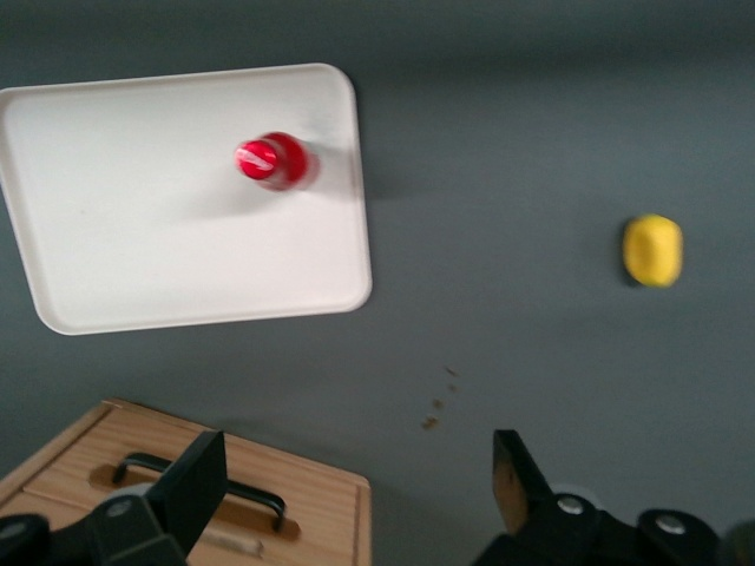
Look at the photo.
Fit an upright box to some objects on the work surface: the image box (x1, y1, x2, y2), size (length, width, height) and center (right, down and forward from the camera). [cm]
- yellow block: [623, 215, 683, 288]; [7.5, 5.3, 4.4]; [30.9, -3.8, 50.6] cm

